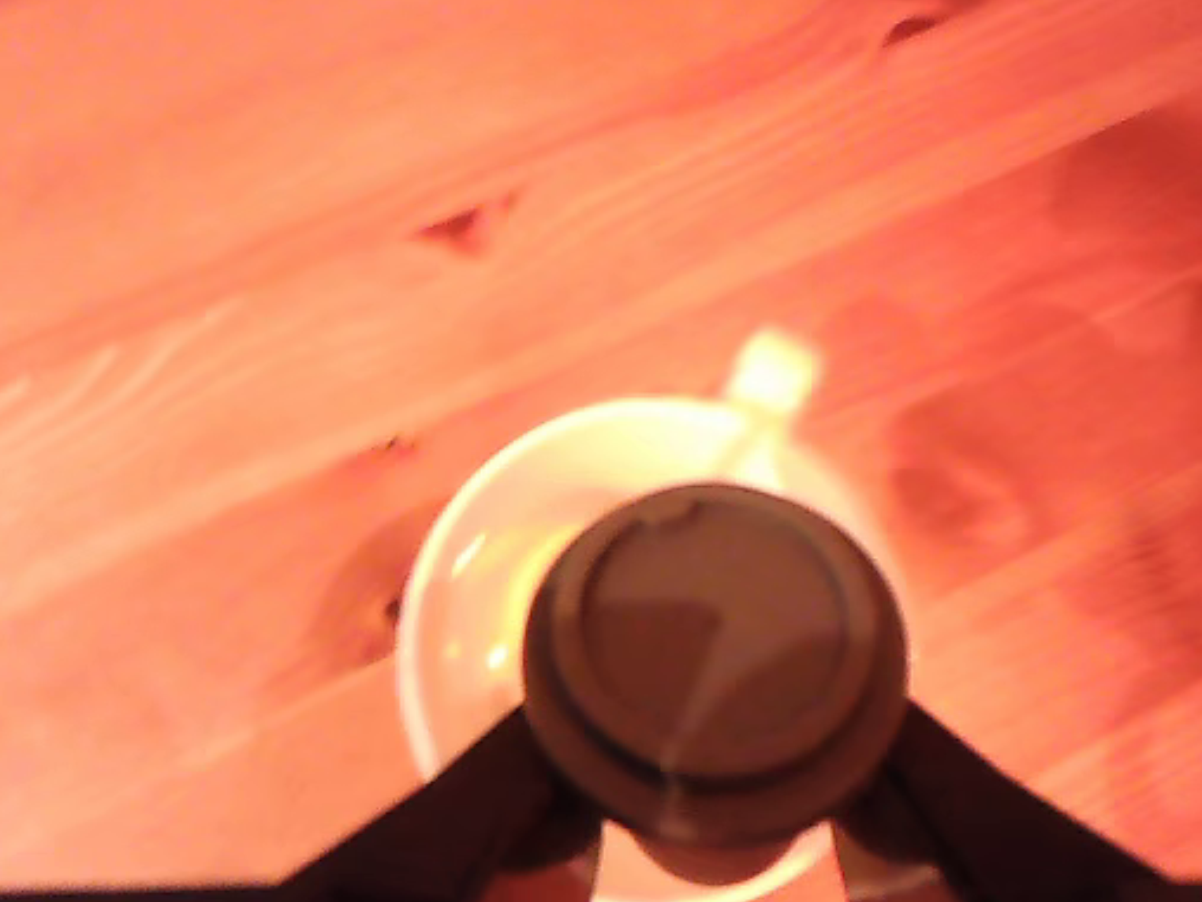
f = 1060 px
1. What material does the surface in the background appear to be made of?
It appears to be wood.
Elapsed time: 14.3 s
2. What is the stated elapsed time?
The stated elapsed time is 14.3 s.
3. what is distance of the dark brown capsule located at 713,664 to the camera
Use cm. Reply in plain English.
Seen from the camera, the dark brown capsule located at 713,664 lies at a depth of 9.3 cm.
4. How broad is the dark brown capsule located at 713,664? Use cm. Reply in plain English.
The physical width of the dark brown capsule located at 713,664 comes out to 3.4 cm.
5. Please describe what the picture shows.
A dark gripper holds a round brown object resembling a capsule above a pale cup with a handle, which rests on a reddish-orange wooden surface.
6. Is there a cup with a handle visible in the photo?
Yes, there is.
